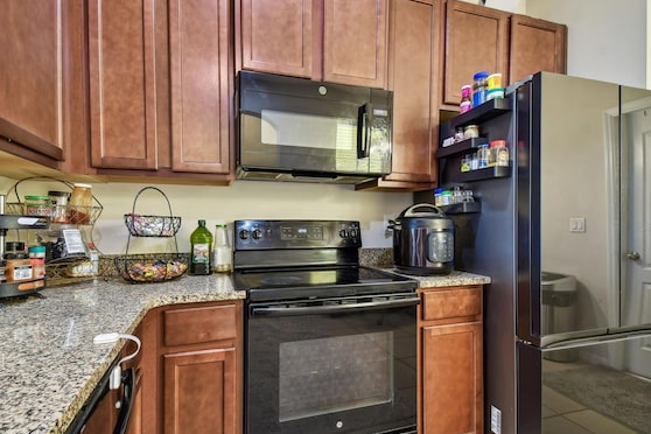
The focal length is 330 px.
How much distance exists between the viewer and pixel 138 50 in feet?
4.64

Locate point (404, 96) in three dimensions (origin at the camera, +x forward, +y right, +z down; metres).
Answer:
(1.84, 0.42, -0.65)

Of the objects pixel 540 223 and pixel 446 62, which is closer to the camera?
pixel 540 223

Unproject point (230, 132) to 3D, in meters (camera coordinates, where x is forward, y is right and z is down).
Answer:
(1.54, -0.45, -0.39)

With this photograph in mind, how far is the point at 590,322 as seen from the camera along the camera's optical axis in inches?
58.1

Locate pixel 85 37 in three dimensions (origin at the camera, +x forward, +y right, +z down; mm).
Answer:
(1355, -1004, -746)

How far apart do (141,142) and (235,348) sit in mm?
965

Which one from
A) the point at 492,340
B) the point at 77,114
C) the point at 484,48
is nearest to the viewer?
the point at 77,114

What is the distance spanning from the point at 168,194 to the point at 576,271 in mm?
1960

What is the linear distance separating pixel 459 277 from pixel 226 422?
1.21m

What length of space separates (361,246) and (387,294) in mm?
578

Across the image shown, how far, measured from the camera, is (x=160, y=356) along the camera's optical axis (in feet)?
3.78

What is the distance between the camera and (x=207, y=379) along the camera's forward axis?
1202 millimetres

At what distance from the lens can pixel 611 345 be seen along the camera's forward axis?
1494mm

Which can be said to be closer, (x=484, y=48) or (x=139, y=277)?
(x=139, y=277)

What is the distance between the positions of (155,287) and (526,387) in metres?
1.61

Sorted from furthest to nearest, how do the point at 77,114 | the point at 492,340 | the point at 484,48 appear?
1. the point at 484,48
2. the point at 492,340
3. the point at 77,114

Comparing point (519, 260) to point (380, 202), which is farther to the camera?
point (380, 202)

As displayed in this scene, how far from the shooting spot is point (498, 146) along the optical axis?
1541 millimetres

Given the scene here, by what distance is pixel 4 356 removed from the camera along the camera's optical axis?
0.61 meters

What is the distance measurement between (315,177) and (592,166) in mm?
1220

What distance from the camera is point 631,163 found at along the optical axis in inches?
60.5

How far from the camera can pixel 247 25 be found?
1537 mm
